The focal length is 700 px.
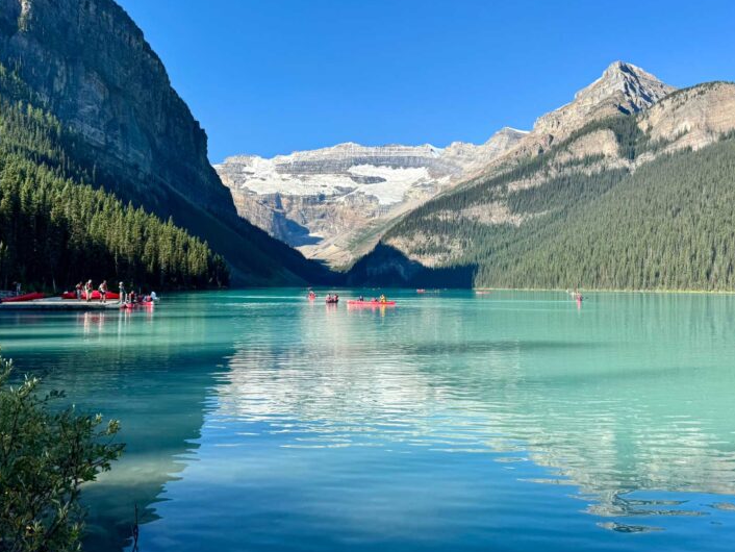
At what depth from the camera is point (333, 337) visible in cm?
6792

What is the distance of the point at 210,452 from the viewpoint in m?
22.4

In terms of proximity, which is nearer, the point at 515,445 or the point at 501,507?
the point at 501,507

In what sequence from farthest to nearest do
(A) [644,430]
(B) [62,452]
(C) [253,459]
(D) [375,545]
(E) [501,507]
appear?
(A) [644,430], (C) [253,459], (E) [501,507], (D) [375,545], (B) [62,452]

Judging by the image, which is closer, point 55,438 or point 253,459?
point 55,438

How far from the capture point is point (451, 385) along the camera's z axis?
3759 centimetres

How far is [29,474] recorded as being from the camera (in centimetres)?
940

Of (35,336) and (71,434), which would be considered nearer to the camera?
(71,434)

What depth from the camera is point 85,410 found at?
28.7 m

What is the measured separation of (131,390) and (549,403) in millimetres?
20358

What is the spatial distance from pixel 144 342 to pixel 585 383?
38079 millimetres

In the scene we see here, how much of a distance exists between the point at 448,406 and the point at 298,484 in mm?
13759

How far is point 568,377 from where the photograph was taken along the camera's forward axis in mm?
41102

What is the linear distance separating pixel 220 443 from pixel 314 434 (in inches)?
136

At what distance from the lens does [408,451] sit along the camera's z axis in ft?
74.8

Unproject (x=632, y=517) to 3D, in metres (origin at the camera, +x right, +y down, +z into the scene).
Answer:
(6.17, 5.62, 16.37)

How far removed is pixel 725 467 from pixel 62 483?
758 inches

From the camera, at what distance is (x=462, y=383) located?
126 feet

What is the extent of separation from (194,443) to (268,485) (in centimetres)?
613

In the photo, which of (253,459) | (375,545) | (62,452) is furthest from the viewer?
(253,459)

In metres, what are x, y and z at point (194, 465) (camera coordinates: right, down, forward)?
(-5.16, 5.63, 20.72)

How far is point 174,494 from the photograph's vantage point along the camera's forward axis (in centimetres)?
1773

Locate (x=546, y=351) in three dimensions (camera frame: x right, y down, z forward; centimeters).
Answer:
(1413, 600, 5561)
